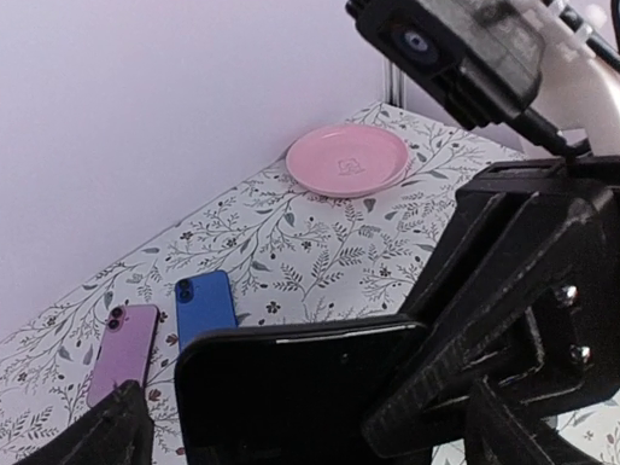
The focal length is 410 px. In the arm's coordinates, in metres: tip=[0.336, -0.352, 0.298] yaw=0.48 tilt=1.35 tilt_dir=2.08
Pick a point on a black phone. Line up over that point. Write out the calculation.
Black phone: at (274, 397)
Where the gripper would land: (309, 414)
Error right in the image: about -0.008 m
Error up in the image: about 0.003 m
Image right, in the arm's axes = (cos(yaw), sin(yaw)) = (cos(0.48), sin(0.48)) = (0.887, 0.462)
Image up, in the arm's axes = (-sin(yaw), cos(yaw)) = (-0.462, 0.887)
Move = error right * image right + error up * image up = -0.008 * (0.887, 0.462) + 0.003 * (-0.462, 0.887) = (-0.008, -0.001) m
Goal = tip + move = (0.336, -0.352) + (-0.008, -0.001) = (0.328, -0.353) m
Distance to move = sqrt((-0.008)^2 + (-0.001)^2) = 0.008 m
Lined up already (within 0.02 m)? 0.008 < 0.02, so yes
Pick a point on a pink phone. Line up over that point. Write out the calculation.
Pink phone: at (129, 336)
Where the gripper would land: (309, 414)
Error right in the image: about -0.244 m
Error up in the image: about 0.207 m
Image right, in the arm's axes = (cos(yaw), sin(yaw)) = (cos(0.48), sin(0.48)) = (0.887, 0.462)
Image up, in the arm's axes = (-sin(yaw), cos(yaw)) = (-0.462, 0.887)
Move = error right * image right + error up * image up = -0.244 * (0.887, 0.462) + 0.207 * (-0.462, 0.887) = (-0.312, 0.071) m
Goal = tip + move = (0.336, -0.352) + (-0.312, 0.071) = (0.024, -0.281) m
Distance to move = sqrt((-0.312)^2 + 0.071^2) = 0.320 m
Lined up already (within 0.02 m)? 0.320 >= 0.02, so no
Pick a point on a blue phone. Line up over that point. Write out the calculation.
Blue phone: at (204, 295)
Where the gripper would land: (309, 414)
Error right in the image: about -0.156 m
Error up in the image: about 0.270 m
Image right, in the arm's axes = (cos(yaw), sin(yaw)) = (cos(0.48), sin(0.48)) = (0.887, 0.462)
Image up, in the arm's axes = (-sin(yaw), cos(yaw)) = (-0.462, 0.887)
Move = error right * image right + error up * image up = -0.156 * (0.887, 0.462) + 0.270 * (-0.462, 0.887) = (-0.263, 0.167) m
Goal = tip + move = (0.336, -0.352) + (-0.263, 0.167) = (0.073, -0.185) m
Distance to move = sqrt((-0.263)^2 + 0.167^2) = 0.312 m
Lined up already (within 0.02 m)? 0.312 >= 0.02, so no
